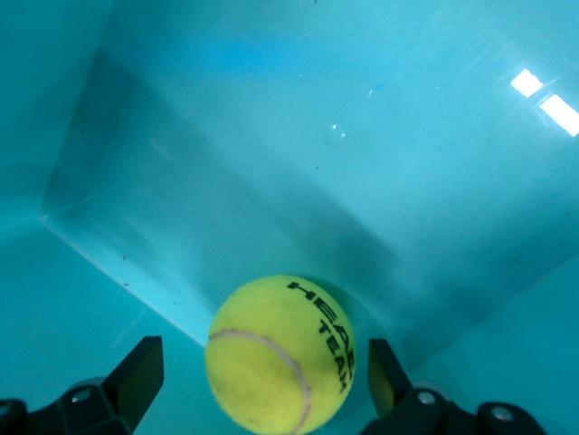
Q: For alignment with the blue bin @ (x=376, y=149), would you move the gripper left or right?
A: right
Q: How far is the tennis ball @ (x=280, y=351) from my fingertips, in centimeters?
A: about 3.9 centimeters
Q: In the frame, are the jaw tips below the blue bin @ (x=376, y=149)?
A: yes
